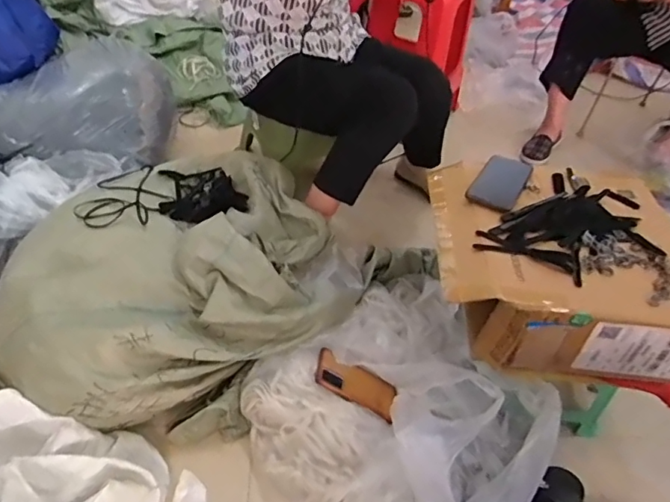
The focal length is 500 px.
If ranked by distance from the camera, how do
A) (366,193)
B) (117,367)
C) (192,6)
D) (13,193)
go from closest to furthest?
(117,367) < (13,193) < (366,193) < (192,6)

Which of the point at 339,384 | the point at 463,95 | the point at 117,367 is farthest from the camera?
the point at 463,95

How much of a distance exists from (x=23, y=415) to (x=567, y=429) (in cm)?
92.5

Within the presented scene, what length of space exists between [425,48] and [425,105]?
430 mm

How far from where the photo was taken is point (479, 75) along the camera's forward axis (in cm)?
164.6

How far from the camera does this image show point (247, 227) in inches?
37.42

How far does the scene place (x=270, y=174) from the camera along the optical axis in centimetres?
110.5

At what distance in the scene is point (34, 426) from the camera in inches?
30.07

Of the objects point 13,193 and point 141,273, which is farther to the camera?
point 13,193

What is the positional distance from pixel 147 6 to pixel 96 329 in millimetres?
1633

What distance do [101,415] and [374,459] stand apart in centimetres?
42.4

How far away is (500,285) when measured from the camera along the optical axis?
700 mm

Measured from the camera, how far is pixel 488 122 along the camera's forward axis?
1.758 meters

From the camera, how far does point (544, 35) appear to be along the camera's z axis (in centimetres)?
236.8

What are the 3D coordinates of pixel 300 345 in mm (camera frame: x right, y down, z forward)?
(-58, 161, 853)

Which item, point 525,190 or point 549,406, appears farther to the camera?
point 525,190

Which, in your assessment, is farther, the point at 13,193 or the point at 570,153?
the point at 570,153

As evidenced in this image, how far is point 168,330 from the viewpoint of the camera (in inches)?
30.71

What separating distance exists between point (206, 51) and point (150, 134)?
60.4 cm

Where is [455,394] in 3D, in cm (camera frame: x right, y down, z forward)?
(20.3, 24.3, 86.4)

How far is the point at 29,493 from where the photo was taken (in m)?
0.674

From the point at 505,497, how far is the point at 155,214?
0.751 meters

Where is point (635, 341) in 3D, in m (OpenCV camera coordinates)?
(0.407, 0.122, 0.700)
